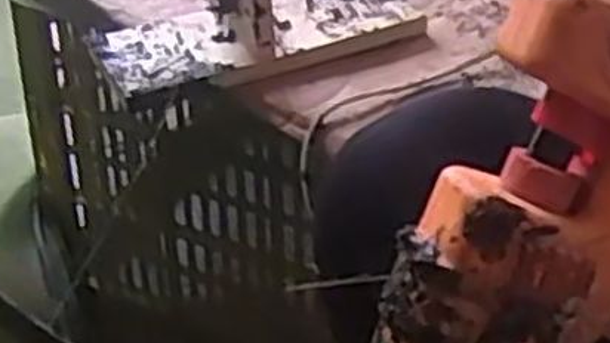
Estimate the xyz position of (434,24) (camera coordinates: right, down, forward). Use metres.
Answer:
(0.084, -0.096, 0.684)

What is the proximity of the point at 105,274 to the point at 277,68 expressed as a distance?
381 mm

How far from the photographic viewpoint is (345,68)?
0.642 meters

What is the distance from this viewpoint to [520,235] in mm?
254

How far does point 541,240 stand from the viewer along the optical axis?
10.01 inches

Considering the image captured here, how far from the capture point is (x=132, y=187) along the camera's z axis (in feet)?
2.756

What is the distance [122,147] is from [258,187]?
0.116m

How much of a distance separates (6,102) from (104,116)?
0.382m

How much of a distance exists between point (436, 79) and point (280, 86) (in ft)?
0.302

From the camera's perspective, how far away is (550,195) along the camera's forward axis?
263 mm

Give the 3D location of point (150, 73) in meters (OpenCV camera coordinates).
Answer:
(-0.091, -0.058, 0.626)

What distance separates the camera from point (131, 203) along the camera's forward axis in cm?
85.0

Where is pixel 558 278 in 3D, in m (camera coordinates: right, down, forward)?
(0.061, 0.026, 0.258)

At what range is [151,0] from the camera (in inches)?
28.64

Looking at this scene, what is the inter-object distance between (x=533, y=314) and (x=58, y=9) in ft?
2.008

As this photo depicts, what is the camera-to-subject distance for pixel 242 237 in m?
0.821

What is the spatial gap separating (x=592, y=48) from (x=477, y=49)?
41.7 centimetres

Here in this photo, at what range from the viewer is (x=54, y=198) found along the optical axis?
88.8 cm
